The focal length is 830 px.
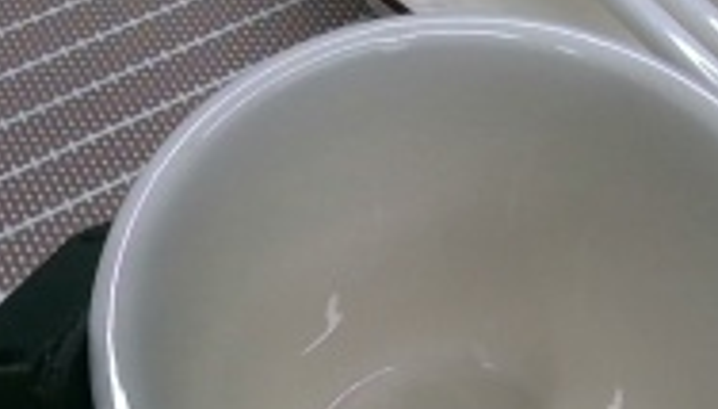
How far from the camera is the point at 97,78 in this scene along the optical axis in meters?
0.180

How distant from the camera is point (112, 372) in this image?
74mm

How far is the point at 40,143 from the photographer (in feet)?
0.559

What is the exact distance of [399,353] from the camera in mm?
119

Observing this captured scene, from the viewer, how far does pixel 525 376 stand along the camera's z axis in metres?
0.118

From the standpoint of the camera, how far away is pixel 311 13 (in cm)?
18.9

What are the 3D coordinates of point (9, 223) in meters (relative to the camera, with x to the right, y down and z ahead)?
(-0.065, 0.004, 0.159)

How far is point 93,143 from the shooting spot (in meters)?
0.170

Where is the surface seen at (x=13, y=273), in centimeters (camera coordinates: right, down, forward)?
(-6.2, 1.3, 15.3)

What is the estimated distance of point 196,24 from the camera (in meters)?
0.188

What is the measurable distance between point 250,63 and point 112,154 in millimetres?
35

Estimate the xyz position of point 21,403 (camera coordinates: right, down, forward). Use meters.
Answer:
(-0.030, 0.017, 0.073)

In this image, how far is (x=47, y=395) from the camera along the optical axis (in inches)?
2.86

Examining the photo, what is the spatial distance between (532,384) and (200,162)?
0.060 metres
